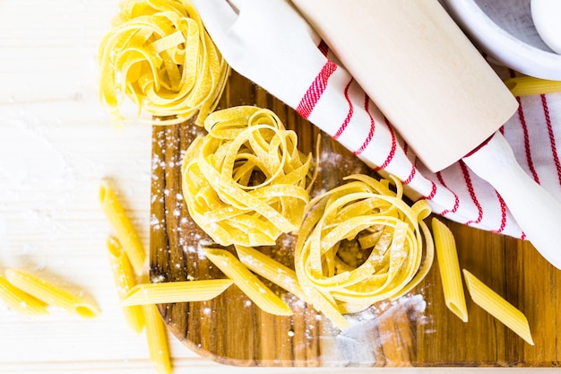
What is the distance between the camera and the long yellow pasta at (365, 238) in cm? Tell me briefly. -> It's 47.0 cm away.
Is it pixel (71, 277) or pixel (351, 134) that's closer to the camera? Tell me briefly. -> Pixel (351, 134), by the look of it.
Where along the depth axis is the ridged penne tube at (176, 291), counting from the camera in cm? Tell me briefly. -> Roughly 46.6 cm.
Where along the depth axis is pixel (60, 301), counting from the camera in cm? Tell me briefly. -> I'd estimate 51.6 cm.
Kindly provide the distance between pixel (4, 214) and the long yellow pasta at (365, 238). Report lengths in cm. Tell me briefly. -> 19.1 cm
